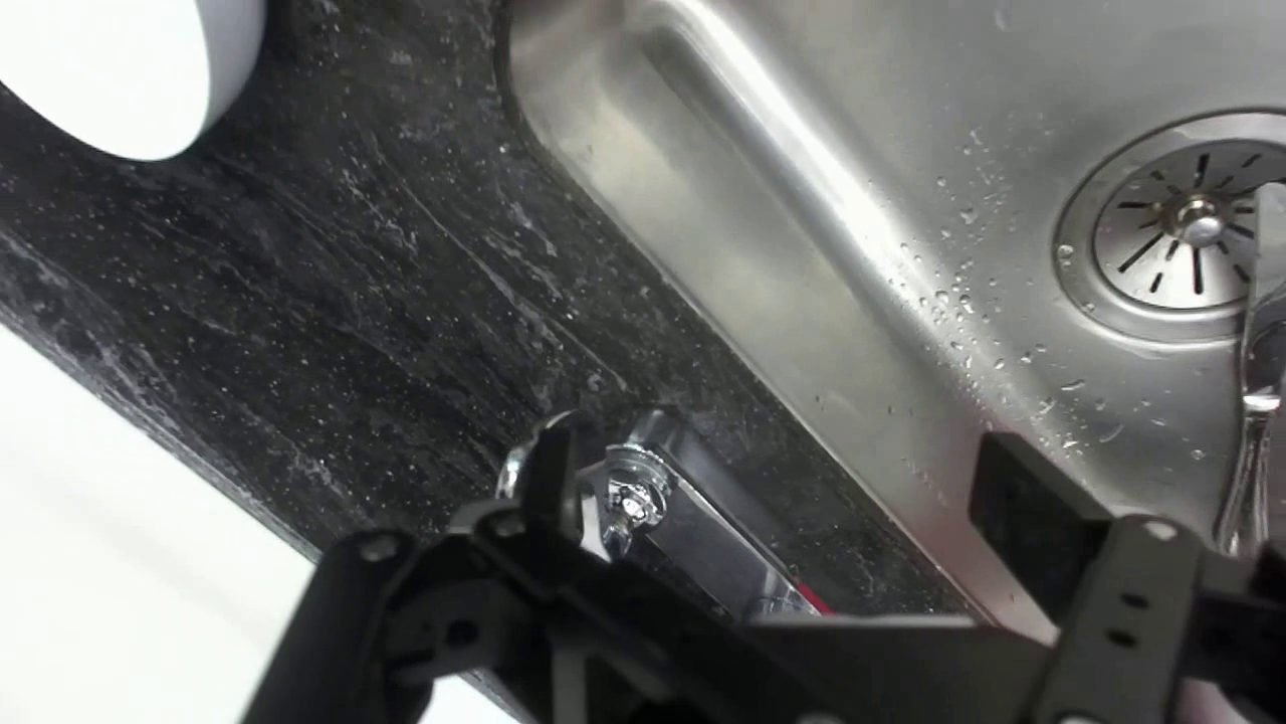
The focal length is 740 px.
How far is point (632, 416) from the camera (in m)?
0.314
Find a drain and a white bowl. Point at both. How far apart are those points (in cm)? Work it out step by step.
Drain: at (1153, 254), depth ~ 33.6 cm
White bowl: at (127, 68), depth ~ 22.5 cm
Offset in the image plane ~ 39.2 cm
Depth offset = 33.6 - 22.5 = 11.1 cm
Total distance = sqrt(offset in the image plane**2 + depth offset**2) = sqrt(39.2**2 + 11.1**2) = 40.7 cm
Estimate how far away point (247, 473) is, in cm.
27.3
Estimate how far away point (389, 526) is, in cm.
29.9
